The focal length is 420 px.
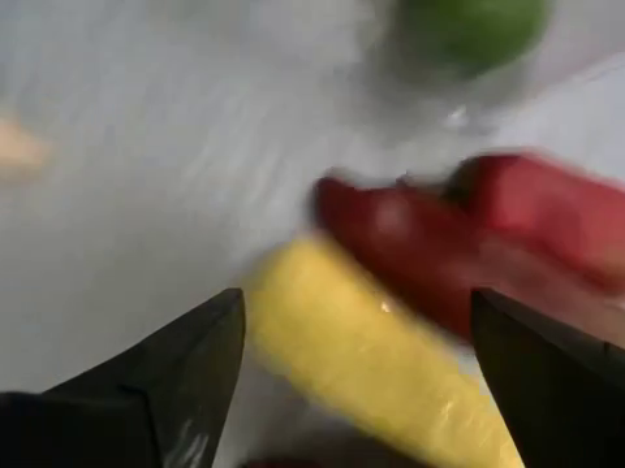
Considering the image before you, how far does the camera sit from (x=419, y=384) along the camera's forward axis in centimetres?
13.3

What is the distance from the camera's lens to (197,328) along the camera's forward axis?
0.266 feet

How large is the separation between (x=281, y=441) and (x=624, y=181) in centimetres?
18.5

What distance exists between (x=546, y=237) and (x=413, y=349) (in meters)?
0.064

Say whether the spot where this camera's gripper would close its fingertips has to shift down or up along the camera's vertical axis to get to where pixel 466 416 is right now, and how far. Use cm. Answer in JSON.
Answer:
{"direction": "down", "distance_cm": 4.0}

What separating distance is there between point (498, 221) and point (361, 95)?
79 millimetres

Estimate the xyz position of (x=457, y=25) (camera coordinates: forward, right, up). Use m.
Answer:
(0.147, 0.051, 0.073)

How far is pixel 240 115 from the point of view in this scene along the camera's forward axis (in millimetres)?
175

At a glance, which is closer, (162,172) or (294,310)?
(294,310)

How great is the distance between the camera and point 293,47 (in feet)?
0.597

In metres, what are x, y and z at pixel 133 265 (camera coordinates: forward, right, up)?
(0.161, -0.068, -0.012)

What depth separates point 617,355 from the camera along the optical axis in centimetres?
6.9

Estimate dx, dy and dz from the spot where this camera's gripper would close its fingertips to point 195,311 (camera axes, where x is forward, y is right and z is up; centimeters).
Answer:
(-1.9, -3.6, 0.2)

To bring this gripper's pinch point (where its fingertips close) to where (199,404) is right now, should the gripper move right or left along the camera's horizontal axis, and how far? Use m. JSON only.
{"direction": "left", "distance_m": 0.032}

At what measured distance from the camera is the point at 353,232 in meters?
0.155

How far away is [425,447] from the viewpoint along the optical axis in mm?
134

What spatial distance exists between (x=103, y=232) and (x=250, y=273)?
0.192 ft

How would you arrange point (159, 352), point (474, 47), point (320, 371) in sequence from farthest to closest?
point (474, 47), point (320, 371), point (159, 352)

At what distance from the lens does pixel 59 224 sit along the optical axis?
0.160 meters

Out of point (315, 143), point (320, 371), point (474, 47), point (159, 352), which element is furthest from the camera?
point (315, 143)

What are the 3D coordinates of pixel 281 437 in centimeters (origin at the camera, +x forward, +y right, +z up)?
(15.5, -1.1, -7.5)

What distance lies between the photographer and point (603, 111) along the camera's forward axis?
193 mm

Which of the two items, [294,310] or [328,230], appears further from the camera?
[328,230]

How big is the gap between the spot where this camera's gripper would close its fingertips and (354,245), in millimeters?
48

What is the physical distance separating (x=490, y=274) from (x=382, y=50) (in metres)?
0.108

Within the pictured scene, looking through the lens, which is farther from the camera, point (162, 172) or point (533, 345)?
point (162, 172)

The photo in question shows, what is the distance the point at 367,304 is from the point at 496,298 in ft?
0.150
